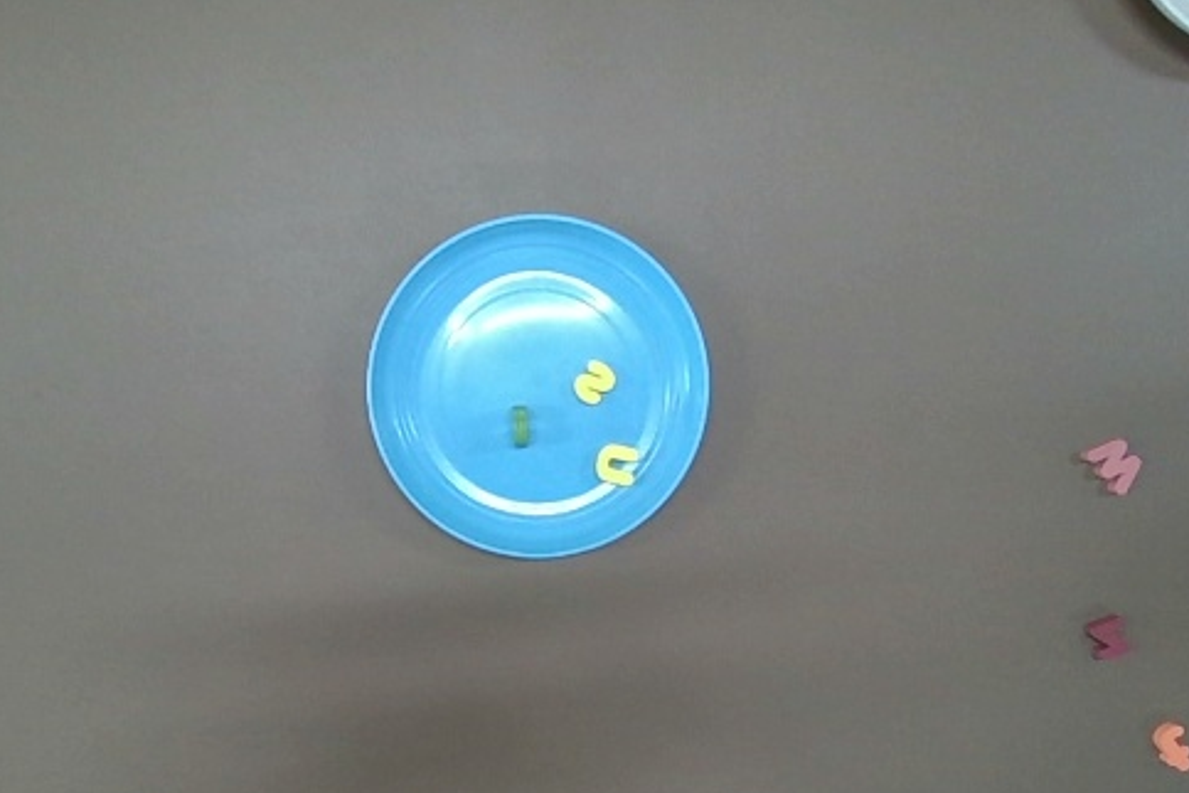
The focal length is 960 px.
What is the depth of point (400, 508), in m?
0.583
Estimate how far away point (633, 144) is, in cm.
56.3
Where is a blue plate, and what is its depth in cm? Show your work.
Pixel: (449, 321)
Edge pixels: (365, 387), (710, 387)
Span in pixels = 710 - 365 = 345 px
True span ≈ 20.0 cm
Distance = focal length × true span / span in pixels = 960 × 20.0 / 345 = 55.7 cm
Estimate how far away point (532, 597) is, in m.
0.591
